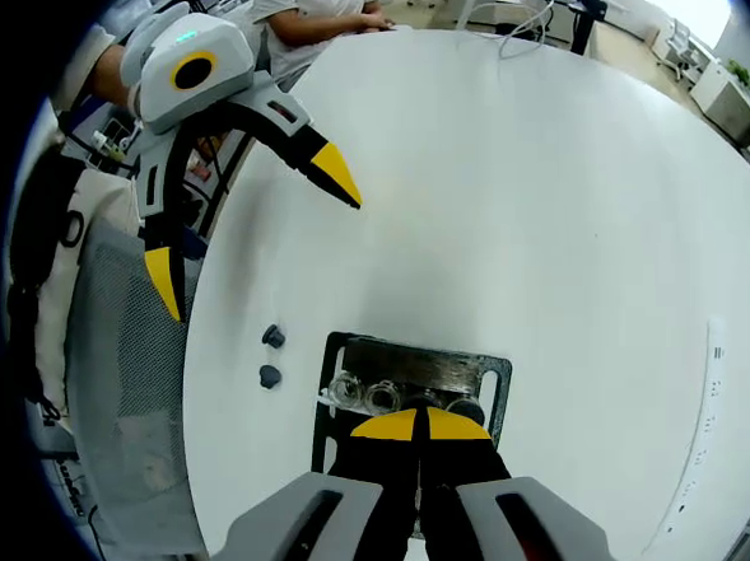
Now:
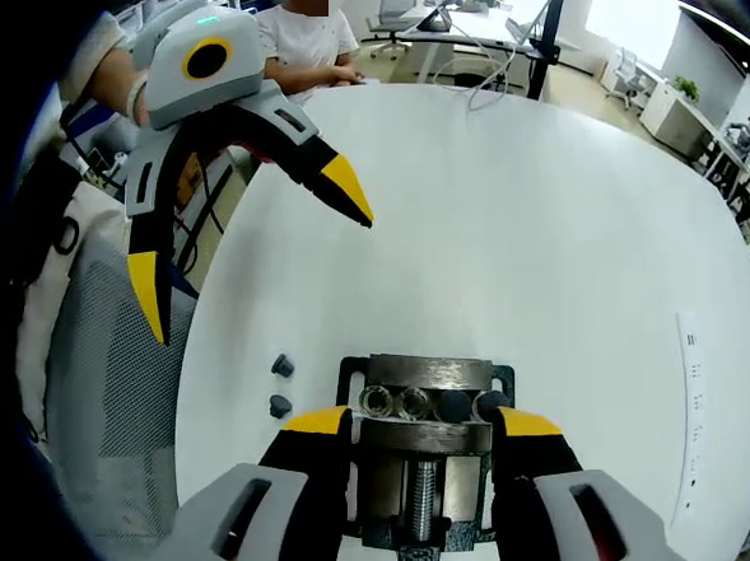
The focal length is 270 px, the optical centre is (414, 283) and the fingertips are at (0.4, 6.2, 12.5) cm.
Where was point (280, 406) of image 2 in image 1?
[269, 376]
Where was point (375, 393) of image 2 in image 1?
[348, 382]
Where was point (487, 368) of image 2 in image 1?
[473, 366]
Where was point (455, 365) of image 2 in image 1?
[437, 360]
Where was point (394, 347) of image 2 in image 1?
[388, 327]
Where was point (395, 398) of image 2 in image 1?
[366, 389]
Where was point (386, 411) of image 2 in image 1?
[355, 401]
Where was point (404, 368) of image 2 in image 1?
[382, 357]
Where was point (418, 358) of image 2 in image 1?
[399, 347]
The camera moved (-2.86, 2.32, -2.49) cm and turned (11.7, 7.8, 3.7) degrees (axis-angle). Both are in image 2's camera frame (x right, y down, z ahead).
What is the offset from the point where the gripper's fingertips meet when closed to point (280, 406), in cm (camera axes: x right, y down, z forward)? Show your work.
Same point in image 1: (269, 376)
Lens distortion: large, but it has little effect on this depth
With the camera's turn undone = (269, 376) rotated by (-11.7, -7.8, -3.7) degrees = (207, 469)
Parallax in x = 207 − 280 = -73 px
Pixels from centre = 207 − 414 = -207 px
Depth = (focal length × move right − pixels from centre × move ahead) ÷ parallax = (270 × (-2.86) − (-207) × (-2.49)) ÷ (-73) = (-772.2 − 515.43) ÷ (-73) = -1287.63 ÷ (-73) = 17.6 cm
Right of the camera ≈ -10.4 cm
Down from the camera ≈ 9.5 cm
From the fingertips = (right, down, depth) − fingertips = (-10.4, 9.5, 17.6) − (0.4, 6.2, 12.5) = (-10.8, 3.3, 5.1) cm
Would the fingertips close on that exact spot? no
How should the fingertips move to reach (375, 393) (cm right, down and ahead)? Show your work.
Same point in image 1: (348, 382)
Lens distortion: small
With the camera's turn undone = (348, 382) rotated by (-11.7, -7.8, -3.7) degrees = (307, 463)
Parallax in y = 463 − 393 = 70 px
Pixels from centre = 463 − 283 = 180 px
Depth = (focal length × move down − pixels from centre × move ahead) ÷ parallax = (270 × 2.32 − 180 × (-2.49)) ÷ 70 = (626.4 − (-448.2)) ÷ 70 = 1074.6 ÷ 70 = 15.4 cm
Right of the camera ≈ -2.4 cm
Down from the camera ≈ 6.7 cm
From the fingertips = (right, down, depth) − fingertips = (-2.4, 6.7, 15.4) − (0.4, 6.2, 12.5) = (-2.8, 0.5, 2.9) cm
Would the fingertips close on that exact spot? no
